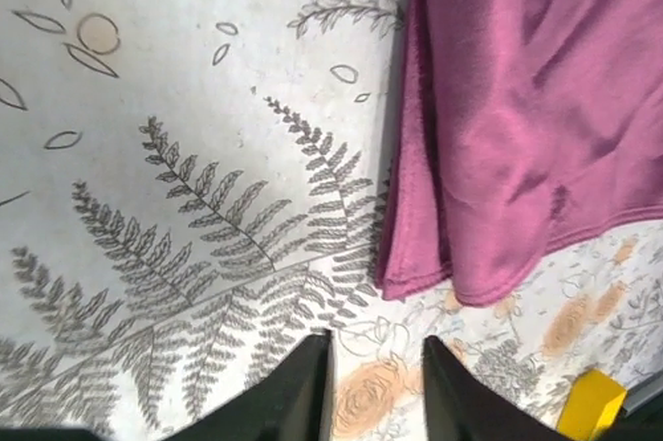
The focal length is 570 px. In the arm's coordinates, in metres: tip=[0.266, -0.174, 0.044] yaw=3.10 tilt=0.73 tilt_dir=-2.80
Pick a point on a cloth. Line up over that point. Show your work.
Cloth: pixel (588, 49)
Where the gripper would land: (301, 278)
Gap right in the picture ≈ 0.119 m
Gap up in the picture ≈ 0.049 m
Picture right, in the arm's axes = (cos(yaw), sin(yaw)) = (cos(3.10), sin(3.10)) = (-0.999, 0.042)
Picture up, in the arm's axes = (-sin(yaw), cos(yaw)) = (-0.042, -0.999)
Move = gap right × picture right + gap up × picture up = 0.119 × (-0.999, 0.042) + 0.049 × (-0.042, -0.999) = (-0.121, -0.044) m
New position = tip + move = (0.266, -0.174) + (-0.121, -0.044) = (0.145, -0.218) m
Length of the move = √((-0.121)² + (-0.044)²) = 0.129 m
Lined up before the move (within 0.02 m)? 0.129 ≥ 0.02, so no
